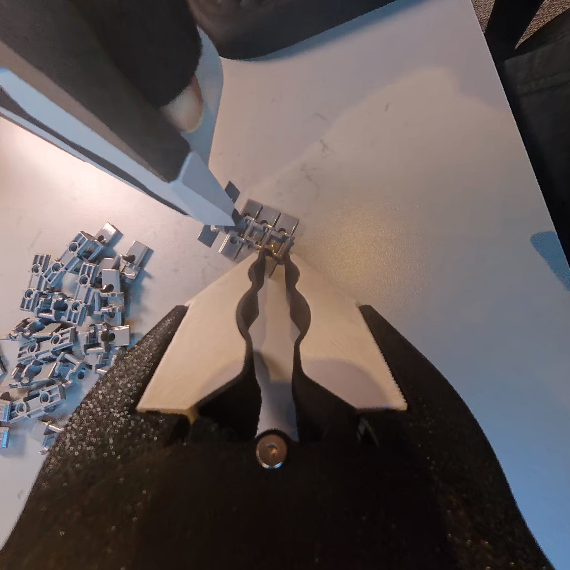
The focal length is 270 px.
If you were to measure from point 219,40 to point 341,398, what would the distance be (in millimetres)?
224

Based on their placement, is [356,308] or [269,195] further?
[269,195]

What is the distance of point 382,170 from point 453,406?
0.133 m

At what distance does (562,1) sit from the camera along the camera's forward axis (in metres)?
0.871

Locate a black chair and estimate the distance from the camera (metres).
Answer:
[288,3], 0.160 metres

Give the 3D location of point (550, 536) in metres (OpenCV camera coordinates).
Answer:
(0.116, 0.110, 0.120)

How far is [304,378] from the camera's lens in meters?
0.072

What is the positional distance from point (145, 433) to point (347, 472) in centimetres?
4.3

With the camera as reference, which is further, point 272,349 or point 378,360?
point 272,349

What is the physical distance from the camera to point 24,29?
1.71 inches

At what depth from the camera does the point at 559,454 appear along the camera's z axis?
0.407 ft

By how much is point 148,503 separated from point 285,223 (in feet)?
0.447

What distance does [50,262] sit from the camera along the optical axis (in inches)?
6.90

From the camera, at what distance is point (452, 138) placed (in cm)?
15.3

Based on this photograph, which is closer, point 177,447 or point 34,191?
point 177,447

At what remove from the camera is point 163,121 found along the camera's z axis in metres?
0.075

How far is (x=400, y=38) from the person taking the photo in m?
0.166

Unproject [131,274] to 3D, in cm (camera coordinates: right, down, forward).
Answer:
(-9.6, -0.7, 16.4)

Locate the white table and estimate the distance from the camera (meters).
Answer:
[408, 188], 0.152 meters
